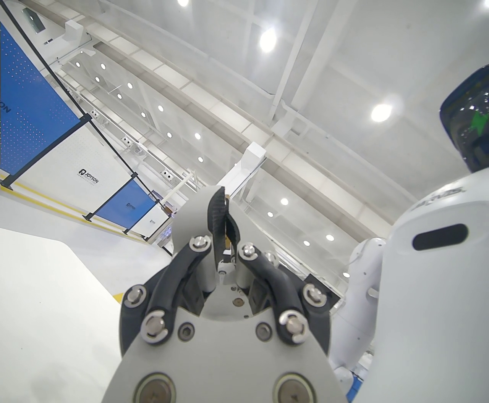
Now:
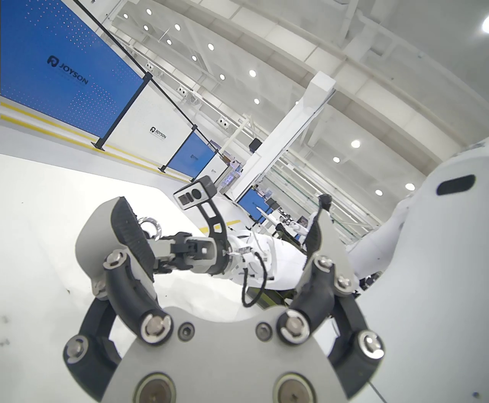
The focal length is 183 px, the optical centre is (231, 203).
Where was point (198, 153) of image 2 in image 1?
[136, 202]
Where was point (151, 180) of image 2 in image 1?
[67, 231]
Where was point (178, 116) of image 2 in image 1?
[118, 163]
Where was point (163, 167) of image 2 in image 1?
[90, 215]
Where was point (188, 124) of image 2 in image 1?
[128, 171]
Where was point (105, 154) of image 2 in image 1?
[13, 194]
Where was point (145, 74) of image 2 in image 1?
[83, 115]
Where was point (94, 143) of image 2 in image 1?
[1, 180]
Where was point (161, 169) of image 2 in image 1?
[86, 217]
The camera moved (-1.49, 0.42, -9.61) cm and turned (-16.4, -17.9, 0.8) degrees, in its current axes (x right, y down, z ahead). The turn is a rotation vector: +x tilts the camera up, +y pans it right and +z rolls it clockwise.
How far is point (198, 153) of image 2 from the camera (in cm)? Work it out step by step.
Same point in image 1: (136, 202)
Lens distortion: small
Corrected for the turn = (136, 202) rotated by (16.4, 17.9, -0.8) degrees = (198, 151)
Shift in y = 151 - 153 = -2 px, too small to triangulate
Depth by eye ≈ 428.9 cm
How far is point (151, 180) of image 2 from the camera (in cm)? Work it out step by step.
Same point in image 1: (67, 231)
Lens distortion: too large to triangulate
Depth by eye ≈ 274.7 cm
